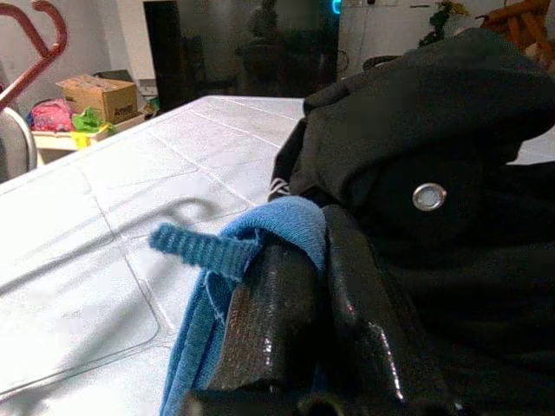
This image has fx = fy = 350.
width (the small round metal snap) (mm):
14
